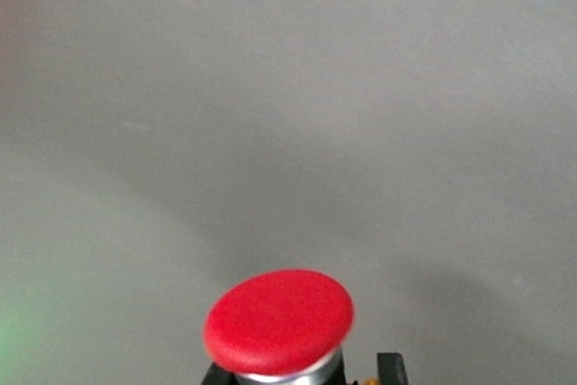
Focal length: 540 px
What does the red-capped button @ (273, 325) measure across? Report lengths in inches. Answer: 1.4 in
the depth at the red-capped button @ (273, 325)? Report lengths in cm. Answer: 12.7 cm
